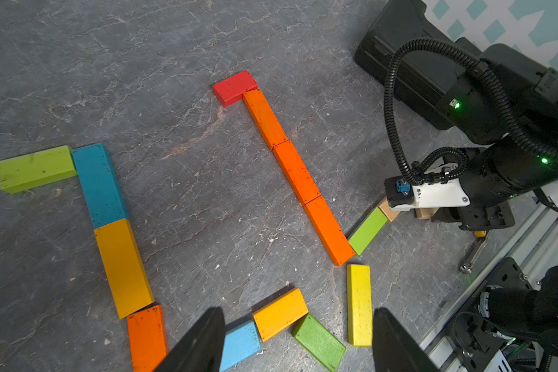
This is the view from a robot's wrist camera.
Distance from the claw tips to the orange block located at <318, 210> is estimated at 23 cm.
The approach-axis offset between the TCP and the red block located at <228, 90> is 30 cm.
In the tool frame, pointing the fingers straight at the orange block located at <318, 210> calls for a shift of 3 cm right and 9 cm down.
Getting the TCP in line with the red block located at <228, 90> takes 10 cm left and 5 cm up.
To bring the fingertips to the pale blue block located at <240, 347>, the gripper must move 6 cm left, 17 cm down and 9 cm forward.
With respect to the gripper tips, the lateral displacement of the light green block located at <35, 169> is 27 cm left.
